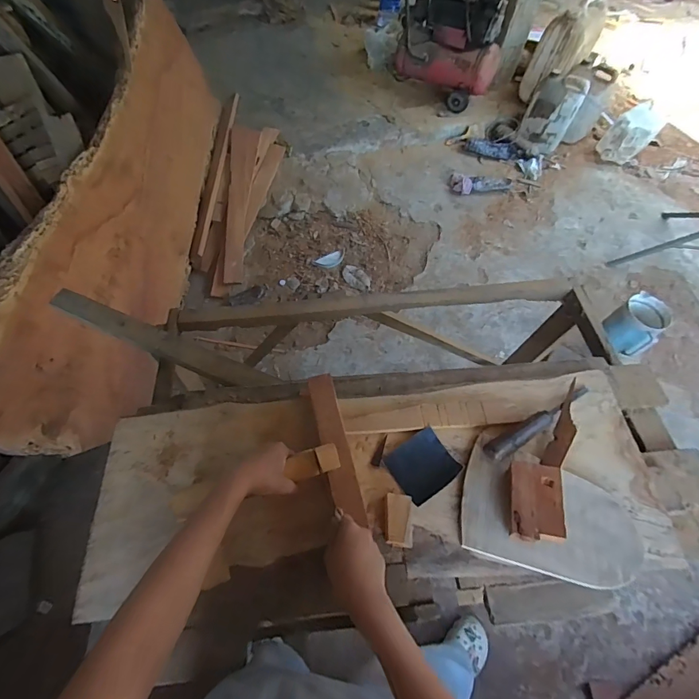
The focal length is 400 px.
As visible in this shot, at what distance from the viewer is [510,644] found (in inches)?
46.68

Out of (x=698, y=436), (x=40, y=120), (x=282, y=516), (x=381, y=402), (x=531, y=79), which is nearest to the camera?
(x=282, y=516)

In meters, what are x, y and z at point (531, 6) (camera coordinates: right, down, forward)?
(0.909, -1.731, 1.921)

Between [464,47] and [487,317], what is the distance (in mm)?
1402

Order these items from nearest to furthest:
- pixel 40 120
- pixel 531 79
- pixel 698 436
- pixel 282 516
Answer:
pixel 282 516
pixel 40 120
pixel 698 436
pixel 531 79

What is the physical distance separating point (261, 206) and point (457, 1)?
136.8 centimetres

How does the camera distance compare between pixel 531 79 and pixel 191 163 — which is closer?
pixel 191 163

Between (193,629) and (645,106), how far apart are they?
9.283 ft

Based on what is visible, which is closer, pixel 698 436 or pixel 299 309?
pixel 299 309

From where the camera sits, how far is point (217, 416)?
675mm

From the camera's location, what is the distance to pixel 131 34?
1327 millimetres

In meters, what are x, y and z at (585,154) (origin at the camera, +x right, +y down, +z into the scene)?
(1.226, -1.033, 2.107)

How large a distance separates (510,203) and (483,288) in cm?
127.7

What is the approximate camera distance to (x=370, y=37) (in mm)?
2191

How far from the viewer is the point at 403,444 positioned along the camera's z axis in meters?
0.675

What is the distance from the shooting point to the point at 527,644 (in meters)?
1.185

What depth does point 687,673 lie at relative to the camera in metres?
1.157

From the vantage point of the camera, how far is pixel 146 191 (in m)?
1.314

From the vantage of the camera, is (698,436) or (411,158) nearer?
(698,436)

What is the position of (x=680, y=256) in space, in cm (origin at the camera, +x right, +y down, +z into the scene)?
(143.7, -42.1, 183.6)

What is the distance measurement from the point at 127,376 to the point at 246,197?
3.180 feet

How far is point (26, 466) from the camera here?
113.2 cm

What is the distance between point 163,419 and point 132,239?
82.9cm
